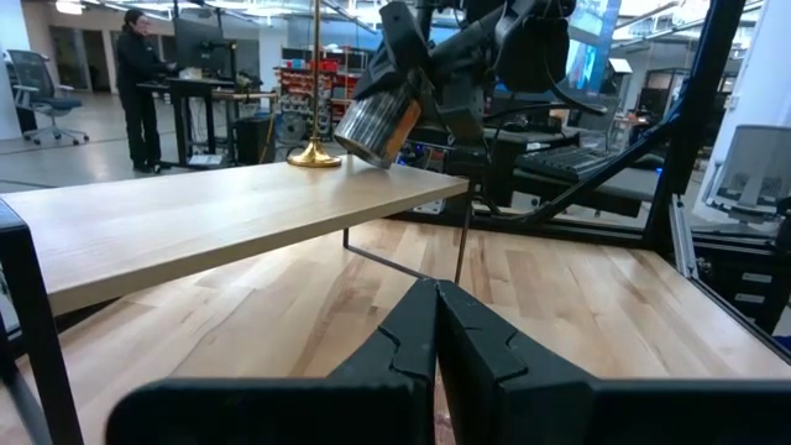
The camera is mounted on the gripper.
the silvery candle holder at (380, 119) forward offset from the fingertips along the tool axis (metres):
0.346
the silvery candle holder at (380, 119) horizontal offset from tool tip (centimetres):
left: 3.2
